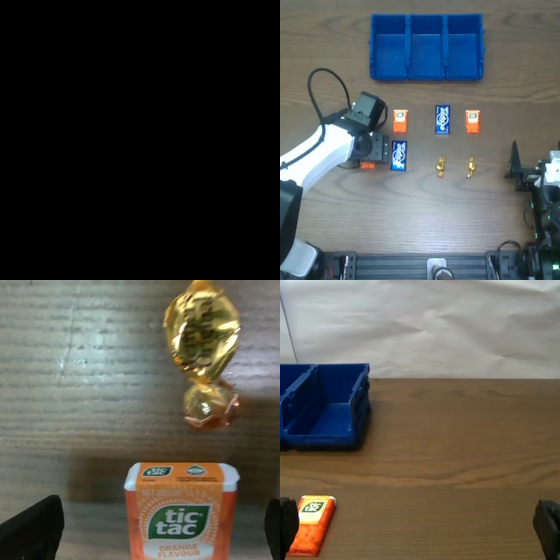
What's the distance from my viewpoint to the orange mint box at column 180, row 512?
approx. 8 centimeters
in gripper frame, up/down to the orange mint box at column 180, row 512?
up by 1 centimeter
